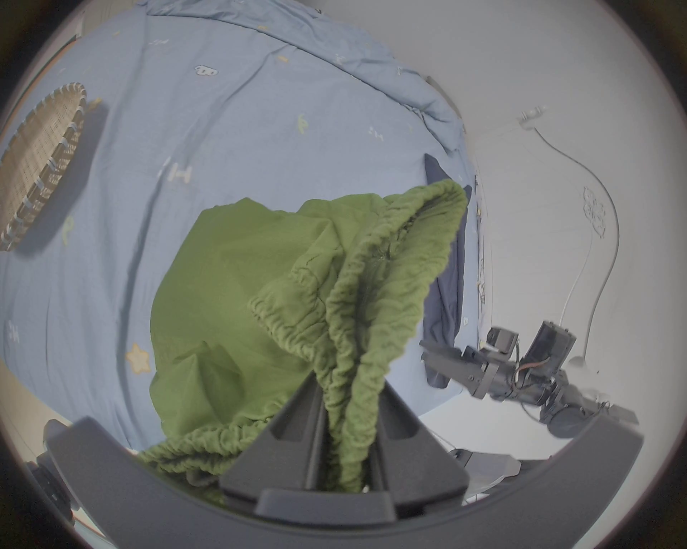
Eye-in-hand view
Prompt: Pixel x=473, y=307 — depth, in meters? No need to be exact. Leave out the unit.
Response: 0.64

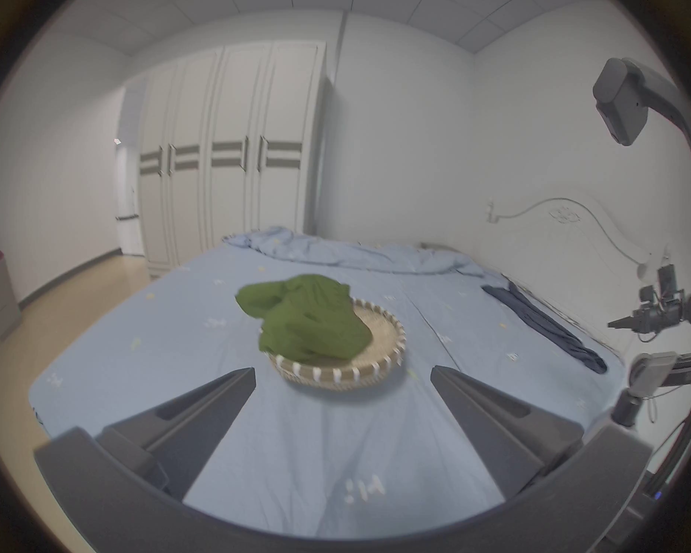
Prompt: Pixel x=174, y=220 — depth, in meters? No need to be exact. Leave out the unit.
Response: 1.21

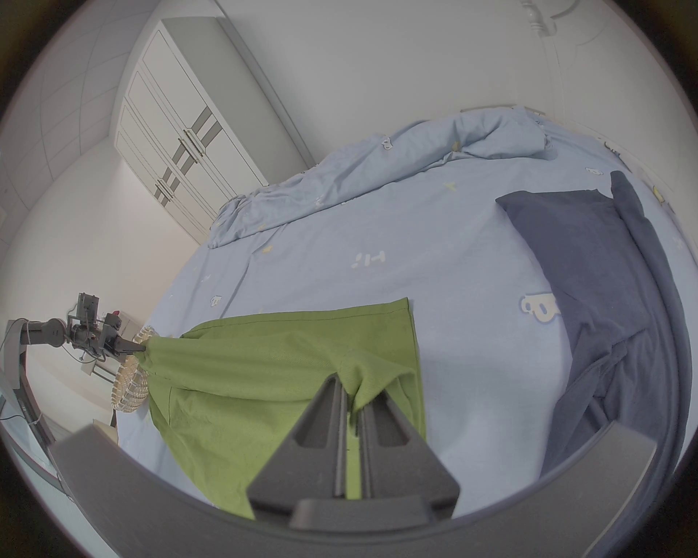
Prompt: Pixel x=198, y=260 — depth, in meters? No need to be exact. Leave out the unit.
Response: 0.80

